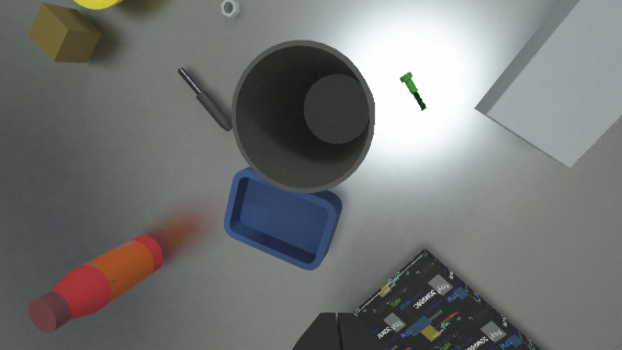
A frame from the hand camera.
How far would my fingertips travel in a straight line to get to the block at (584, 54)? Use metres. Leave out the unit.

0.191

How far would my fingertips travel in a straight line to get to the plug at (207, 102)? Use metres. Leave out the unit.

0.265

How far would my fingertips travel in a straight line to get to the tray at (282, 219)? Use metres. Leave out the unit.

0.239

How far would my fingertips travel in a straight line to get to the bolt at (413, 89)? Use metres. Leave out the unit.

0.213

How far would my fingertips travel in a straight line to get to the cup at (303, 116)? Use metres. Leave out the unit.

0.224

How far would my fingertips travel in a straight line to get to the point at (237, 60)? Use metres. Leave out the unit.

0.267

